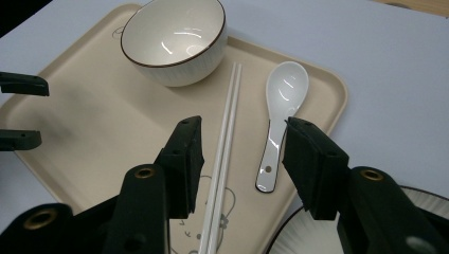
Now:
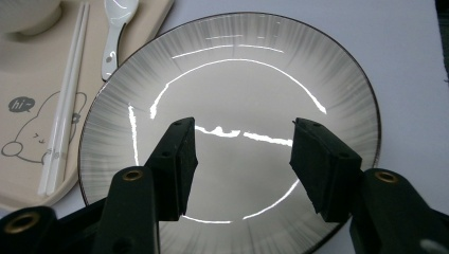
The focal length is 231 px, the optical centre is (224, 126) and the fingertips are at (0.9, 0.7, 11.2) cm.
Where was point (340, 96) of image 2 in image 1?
out of view
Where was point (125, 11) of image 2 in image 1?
[288, 104]
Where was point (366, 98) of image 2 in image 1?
out of view
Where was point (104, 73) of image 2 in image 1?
[260, 184]
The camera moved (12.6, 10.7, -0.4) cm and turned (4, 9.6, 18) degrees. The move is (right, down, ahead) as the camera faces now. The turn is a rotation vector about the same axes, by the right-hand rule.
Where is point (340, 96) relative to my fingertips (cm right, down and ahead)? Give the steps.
In image 1: out of view, so can't triangulate
Estimated depth: about 14.3 cm
Right of the camera = (x - centre x) * depth / focal length = (340 - 224) * 14.3 / 231 = 7.2 cm
Down from the camera = (y - centre y) * depth / focal length = (96 - 126) * 14.3 / 231 = -1.9 cm
From the fingertips = (right, down, depth) - fingertips = (7.2, -1.9, 14.3) - (0.9, 0.7, 11.2) = (6.3, -2.6, 3.1) cm
Between the fingers? no
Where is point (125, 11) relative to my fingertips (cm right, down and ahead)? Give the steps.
In image 1: (288, 104)
Lens distortion: small
With the camera's turn undone = (288, 104) rotated by (-4, -9.6, -18) degrees = (241, 108)
Parallax in x = 241 - 125 = 116 px
Pixels from centre = 241 - 224 = 17 px
Depth = (focal length * move right - pixels from centre * move ahead) / parallax = (231 * 12.6 - 17 * (-0.4)) / 116 = (2910.6 - (-6.8)) / 116 = 2917.4 / 116 = 25.2 cm
Right of the camera: about -10.9 cm
Down from the camera: about -12.8 cm
From the fingertips = (right, down, depth) - fingertips = (-10.9, -12.8, 25.2) - (0.9, 0.7, 11.2) = (-11.8, -13.5, 14.0) cm
Between the fingers? no
